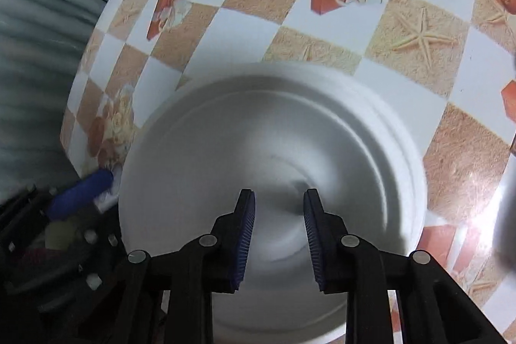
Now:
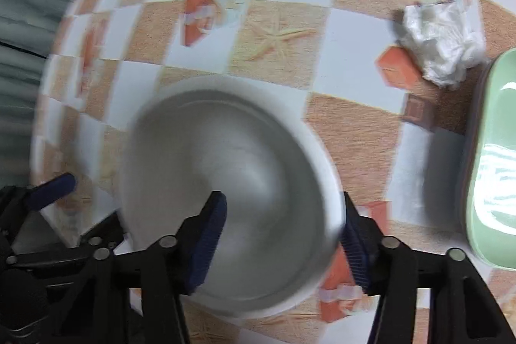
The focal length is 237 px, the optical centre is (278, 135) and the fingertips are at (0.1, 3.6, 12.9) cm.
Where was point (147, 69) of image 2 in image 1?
[258, 25]
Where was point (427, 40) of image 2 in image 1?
out of view
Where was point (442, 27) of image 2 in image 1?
out of view
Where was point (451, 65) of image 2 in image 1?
out of view
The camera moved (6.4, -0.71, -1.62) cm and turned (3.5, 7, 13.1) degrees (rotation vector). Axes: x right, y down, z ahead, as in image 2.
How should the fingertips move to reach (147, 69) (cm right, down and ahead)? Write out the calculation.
Match in image 1: (258, 25)
Lens distortion: too large to triangulate
Estimated depth ~ 18.2 cm
Right of the camera ~ -11.6 cm
Down from the camera ~ -5.8 cm
From the fingertips = (right, down, depth) - fingertips = (-11.6, -5.8, 18.2) - (0.1, 3.6, 12.9) = (-11.7, -9.4, 5.3) cm
Would closing now pinch that exact spot? no
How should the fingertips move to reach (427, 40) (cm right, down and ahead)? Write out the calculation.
Match in image 1: out of view, so can't triangulate
Estimated depth ~ 11.8 cm
Right of the camera ~ 9.3 cm
Down from the camera ~ -6.0 cm
From the fingertips = (right, down, depth) - fingertips = (9.3, -6.0, 11.8) - (0.1, 3.6, 12.9) = (9.2, -9.6, -1.1) cm
Would closing now pinch that exact spot? no
